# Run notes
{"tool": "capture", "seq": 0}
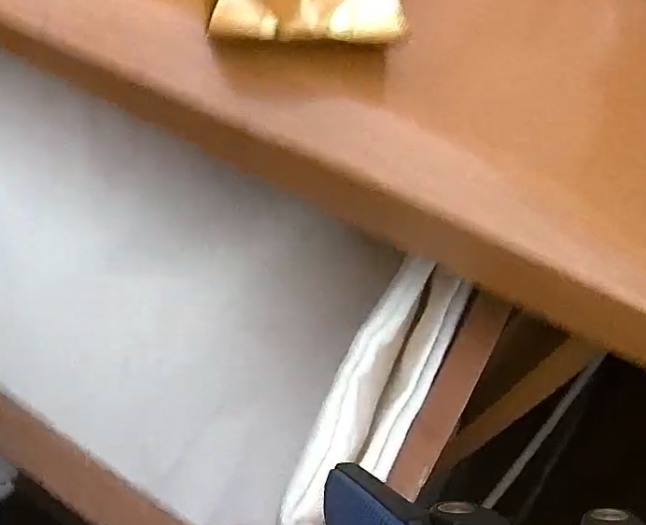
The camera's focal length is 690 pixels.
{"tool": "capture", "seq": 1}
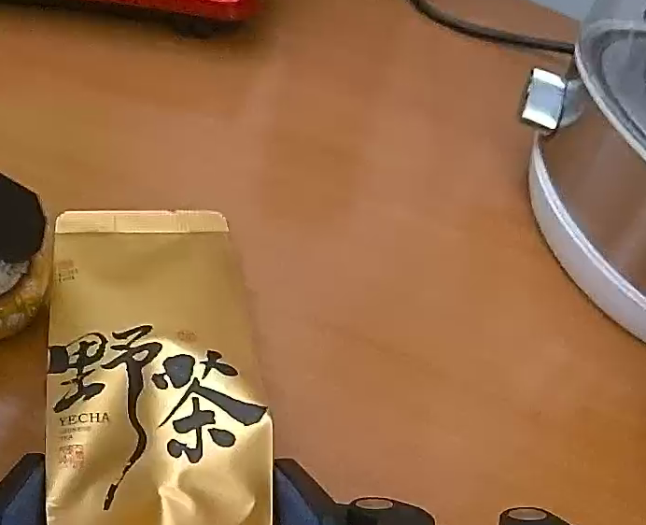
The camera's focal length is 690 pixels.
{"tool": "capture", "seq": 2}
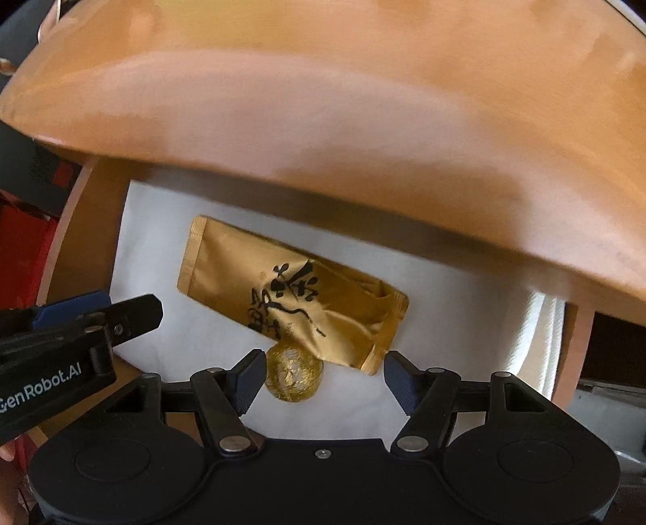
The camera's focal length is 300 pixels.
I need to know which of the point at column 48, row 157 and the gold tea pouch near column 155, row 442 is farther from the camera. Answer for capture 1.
Depth comparison of the point at column 48, row 157 and the gold tea pouch near column 155, row 442: the farther is the point at column 48, row 157.

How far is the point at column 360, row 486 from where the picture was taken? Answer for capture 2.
In camera coordinates, the point at column 360, row 486 has a depth of 0.045 m.

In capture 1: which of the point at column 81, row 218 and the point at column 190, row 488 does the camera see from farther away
Comparing the point at column 81, row 218 with the point at column 190, row 488, the object at greater depth is the point at column 81, row 218.

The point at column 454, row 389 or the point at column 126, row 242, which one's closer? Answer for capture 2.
Of the two, the point at column 126, row 242 and the point at column 454, row 389, the one nearest the camera is the point at column 454, row 389.

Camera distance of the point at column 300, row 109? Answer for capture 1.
The distance from the camera to the point at column 300, row 109 is 0.282 m.

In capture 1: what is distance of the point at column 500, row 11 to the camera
The camera is separated from the point at column 500, row 11 by 0.386 m.

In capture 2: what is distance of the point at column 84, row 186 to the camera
The photo places the point at column 84, row 186 at a depth of 0.158 m.

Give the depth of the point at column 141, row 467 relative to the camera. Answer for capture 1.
From the lens, the point at column 141, row 467 is about 0.141 m away.

